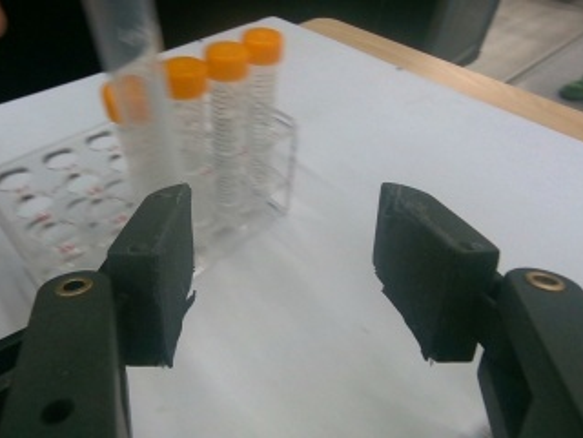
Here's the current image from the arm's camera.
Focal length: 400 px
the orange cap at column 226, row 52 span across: 1.8 cm.
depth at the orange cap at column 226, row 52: 17.8 cm.
